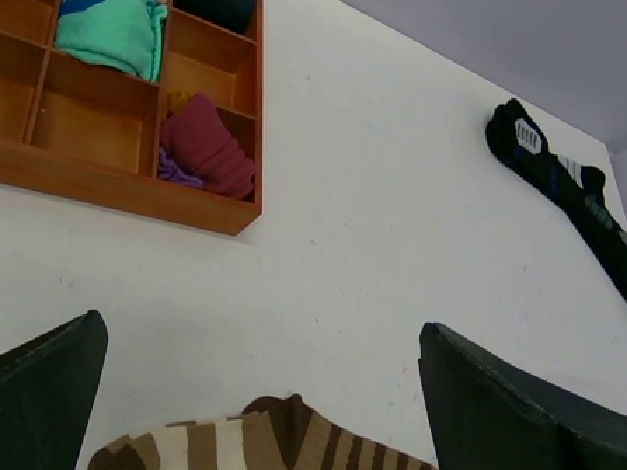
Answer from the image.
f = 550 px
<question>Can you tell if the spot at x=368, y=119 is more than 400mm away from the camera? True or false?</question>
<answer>True</answer>
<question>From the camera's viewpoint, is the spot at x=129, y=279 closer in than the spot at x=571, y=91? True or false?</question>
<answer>True</answer>
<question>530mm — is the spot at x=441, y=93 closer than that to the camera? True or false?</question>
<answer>False</answer>
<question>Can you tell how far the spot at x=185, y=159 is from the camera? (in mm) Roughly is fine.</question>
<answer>Roughly 415mm</answer>
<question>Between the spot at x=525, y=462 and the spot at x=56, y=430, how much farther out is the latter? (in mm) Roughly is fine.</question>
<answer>Roughly 28mm</answer>
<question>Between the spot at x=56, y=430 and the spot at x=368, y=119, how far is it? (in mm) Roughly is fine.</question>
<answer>Roughly 556mm</answer>
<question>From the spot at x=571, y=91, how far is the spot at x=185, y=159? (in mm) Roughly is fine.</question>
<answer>Roughly 673mm</answer>
